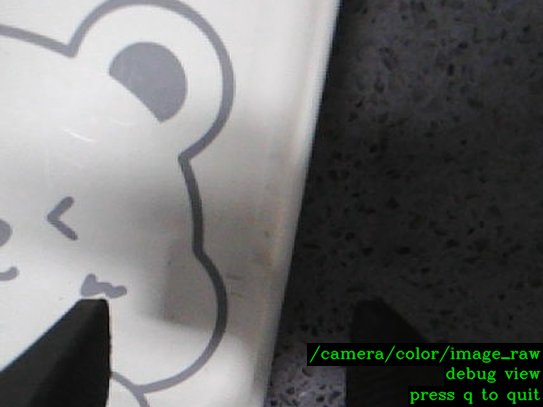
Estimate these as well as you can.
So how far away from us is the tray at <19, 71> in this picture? 132 mm
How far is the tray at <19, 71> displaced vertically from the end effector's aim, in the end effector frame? 47 mm up
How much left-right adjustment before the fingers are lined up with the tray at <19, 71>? 45 mm to the left
